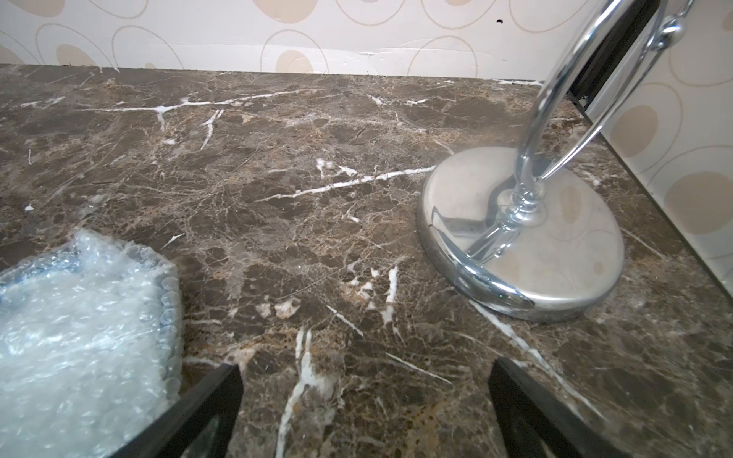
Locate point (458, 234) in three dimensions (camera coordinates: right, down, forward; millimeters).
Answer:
(66, 4, 182)

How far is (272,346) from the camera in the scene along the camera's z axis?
0.158m

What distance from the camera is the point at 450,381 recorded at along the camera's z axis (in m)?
0.148

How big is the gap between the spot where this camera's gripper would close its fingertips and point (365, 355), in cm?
6.4

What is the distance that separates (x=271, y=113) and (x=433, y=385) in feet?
0.984

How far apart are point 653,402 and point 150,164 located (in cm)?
41.2

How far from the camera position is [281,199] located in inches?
8.88

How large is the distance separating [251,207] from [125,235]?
0.316 feet

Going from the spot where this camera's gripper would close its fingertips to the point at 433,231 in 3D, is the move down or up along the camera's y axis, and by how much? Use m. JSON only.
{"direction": "up", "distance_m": 0.048}

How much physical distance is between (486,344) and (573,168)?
0.201m

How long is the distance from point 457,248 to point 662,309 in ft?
0.467

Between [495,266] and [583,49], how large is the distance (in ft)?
0.367

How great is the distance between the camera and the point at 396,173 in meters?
0.246

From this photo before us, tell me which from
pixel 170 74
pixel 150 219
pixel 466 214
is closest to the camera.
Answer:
pixel 466 214

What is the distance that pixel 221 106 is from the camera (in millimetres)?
309

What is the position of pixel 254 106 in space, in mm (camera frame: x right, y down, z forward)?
(-134, -136, 310)

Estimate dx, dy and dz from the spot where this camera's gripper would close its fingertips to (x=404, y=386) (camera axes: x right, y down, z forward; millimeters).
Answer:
(22, 34, 51)

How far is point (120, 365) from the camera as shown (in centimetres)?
12.4

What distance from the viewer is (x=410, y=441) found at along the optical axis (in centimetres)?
13.3

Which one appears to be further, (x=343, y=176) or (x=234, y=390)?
(x=343, y=176)

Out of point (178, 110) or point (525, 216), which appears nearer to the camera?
point (525, 216)

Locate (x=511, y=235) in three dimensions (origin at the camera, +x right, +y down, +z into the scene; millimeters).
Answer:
(103, 5, 180)

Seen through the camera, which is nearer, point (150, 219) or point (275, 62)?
point (150, 219)

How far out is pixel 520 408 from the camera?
78 millimetres

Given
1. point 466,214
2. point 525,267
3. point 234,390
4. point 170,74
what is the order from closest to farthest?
point 234,390
point 525,267
point 466,214
point 170,74

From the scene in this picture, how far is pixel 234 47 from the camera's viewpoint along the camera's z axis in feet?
1.234

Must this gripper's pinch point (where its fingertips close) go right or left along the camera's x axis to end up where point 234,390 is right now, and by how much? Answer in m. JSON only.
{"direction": "left", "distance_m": 0.048}
